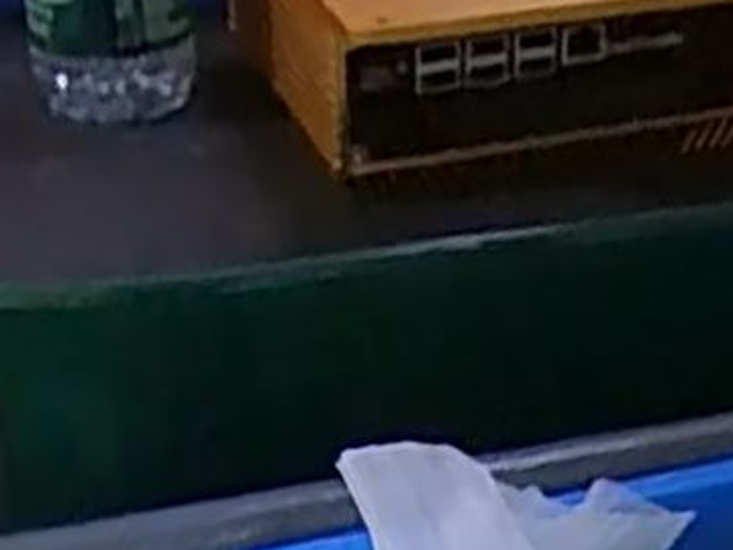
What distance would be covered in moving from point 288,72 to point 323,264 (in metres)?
0.093

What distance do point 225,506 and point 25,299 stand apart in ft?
0.280

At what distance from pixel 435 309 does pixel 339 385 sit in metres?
0.046

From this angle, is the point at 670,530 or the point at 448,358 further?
the point at 448,358

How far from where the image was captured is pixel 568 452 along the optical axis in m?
0.448

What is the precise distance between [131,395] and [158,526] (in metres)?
0.091

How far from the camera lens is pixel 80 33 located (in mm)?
570

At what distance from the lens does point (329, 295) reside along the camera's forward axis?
494mm

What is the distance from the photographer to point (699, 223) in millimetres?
507

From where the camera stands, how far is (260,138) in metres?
0.590

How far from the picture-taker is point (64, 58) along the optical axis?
57.1cm

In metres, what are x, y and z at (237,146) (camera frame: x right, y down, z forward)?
(-0.047, -0.047, 0.587)

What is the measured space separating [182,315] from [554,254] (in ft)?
0.384

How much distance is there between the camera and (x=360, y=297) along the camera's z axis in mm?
499

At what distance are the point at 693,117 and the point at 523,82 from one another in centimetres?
7.1

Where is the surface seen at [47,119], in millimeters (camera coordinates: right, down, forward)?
(-113, -56, 581)

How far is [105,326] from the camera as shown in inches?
18.81

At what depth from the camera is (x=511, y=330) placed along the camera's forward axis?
1.743ft

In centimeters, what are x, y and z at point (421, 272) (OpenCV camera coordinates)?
(1.7, -0.1, 49.1)

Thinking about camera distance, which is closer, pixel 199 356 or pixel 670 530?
pixel 670 530
